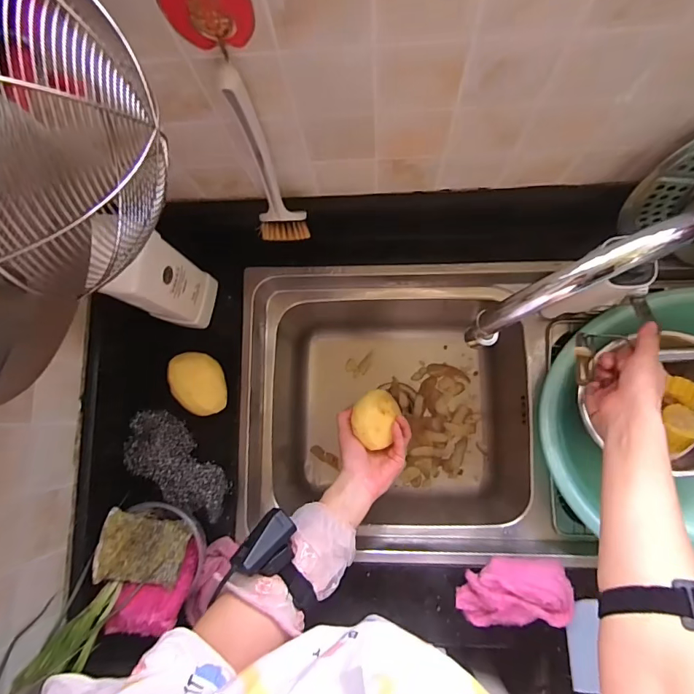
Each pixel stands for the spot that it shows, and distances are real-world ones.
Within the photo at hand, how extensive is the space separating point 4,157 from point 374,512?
75.5 centimetres

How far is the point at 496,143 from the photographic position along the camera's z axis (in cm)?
46.5

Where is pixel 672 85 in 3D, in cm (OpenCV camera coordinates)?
(29.0, -23.1, 39.0)

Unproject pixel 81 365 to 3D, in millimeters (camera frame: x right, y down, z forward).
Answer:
(-335, 25, 549)

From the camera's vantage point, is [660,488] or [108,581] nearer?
[660,488]

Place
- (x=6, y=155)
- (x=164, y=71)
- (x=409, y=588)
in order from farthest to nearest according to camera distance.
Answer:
(x=409, y=588) > (x=164, y=71) > (x=6, y=155)

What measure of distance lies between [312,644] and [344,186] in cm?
51.7

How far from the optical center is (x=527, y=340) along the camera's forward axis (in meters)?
0.660

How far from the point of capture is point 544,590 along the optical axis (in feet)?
1.700

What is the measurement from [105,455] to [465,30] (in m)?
0.601

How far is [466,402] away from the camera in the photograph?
0.826 meters

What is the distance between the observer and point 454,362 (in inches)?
33.44

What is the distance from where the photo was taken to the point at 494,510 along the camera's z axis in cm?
76.9

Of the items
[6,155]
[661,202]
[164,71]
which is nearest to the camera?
[6,155]

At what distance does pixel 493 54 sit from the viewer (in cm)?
34.7

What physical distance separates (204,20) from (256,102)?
3.45 inches

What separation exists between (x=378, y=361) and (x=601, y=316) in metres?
0.392

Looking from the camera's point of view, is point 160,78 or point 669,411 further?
point 669,411

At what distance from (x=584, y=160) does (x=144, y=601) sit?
2.398 ft

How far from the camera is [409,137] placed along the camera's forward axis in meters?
0.446

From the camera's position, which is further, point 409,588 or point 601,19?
point 409,588

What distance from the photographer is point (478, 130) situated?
1.437ft

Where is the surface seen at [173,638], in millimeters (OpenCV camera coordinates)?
(-149, 251, 364)
